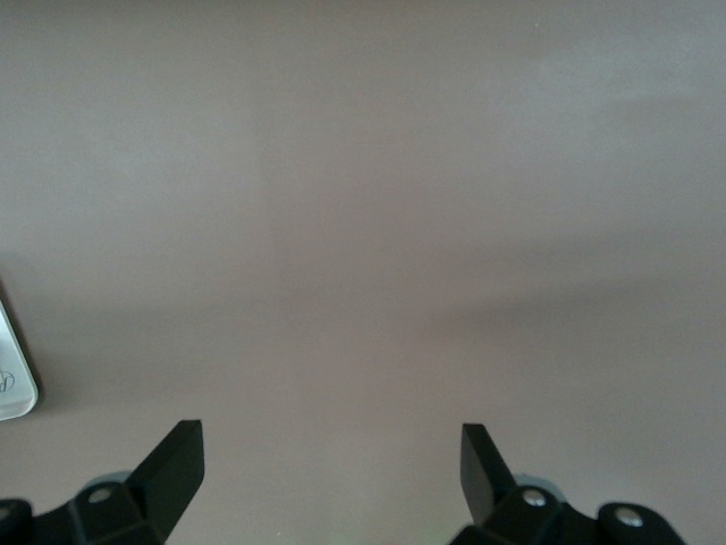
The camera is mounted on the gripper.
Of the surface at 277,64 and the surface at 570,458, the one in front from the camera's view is the surface at 277,64.
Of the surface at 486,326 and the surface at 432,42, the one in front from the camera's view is the surface at 432,42.
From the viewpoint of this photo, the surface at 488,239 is 574 mm away.
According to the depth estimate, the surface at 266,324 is 588 mm from the camera.
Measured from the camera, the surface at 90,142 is 530 mm away.
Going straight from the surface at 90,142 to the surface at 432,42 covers 432 mm.
